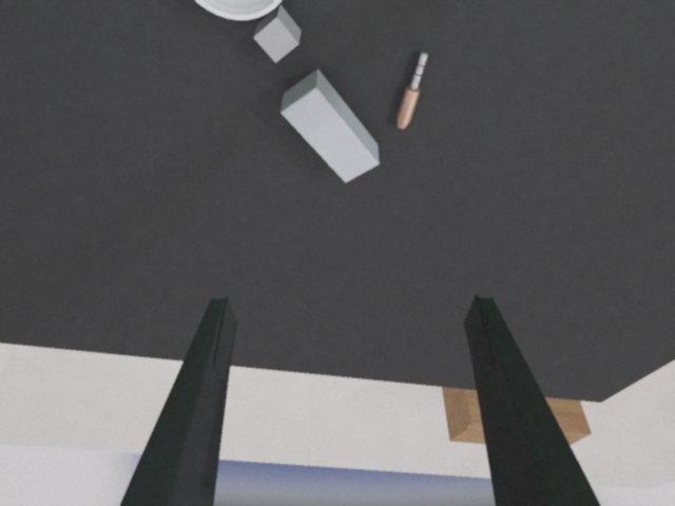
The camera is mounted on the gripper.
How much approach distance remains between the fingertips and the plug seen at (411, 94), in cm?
Roughly 25.1cm

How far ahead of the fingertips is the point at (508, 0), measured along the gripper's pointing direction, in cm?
Roughly 26.3cm

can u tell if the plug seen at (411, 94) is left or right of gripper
Right

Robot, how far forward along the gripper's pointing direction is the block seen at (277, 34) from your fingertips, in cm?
Roughly 24.2cm

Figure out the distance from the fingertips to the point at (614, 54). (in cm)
Roughly 33.9cm

